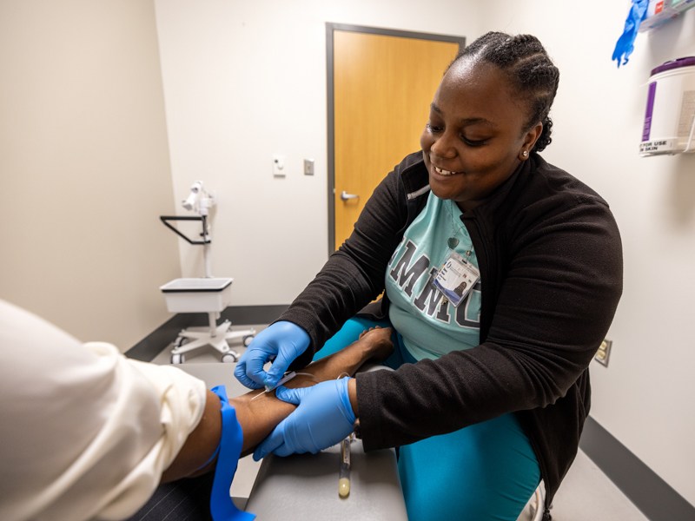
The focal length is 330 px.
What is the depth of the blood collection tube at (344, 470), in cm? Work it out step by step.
Edges: (345, 438), (344, 498)
Physical span ~ 10.1 cm
Span in pixels = sqrt((345 - 344)**2 + (498 - 438)**2) = 60 px
Depth = focal length * physical span / span in pixels = 330 * 10.1 / 60 = 55.5 cm
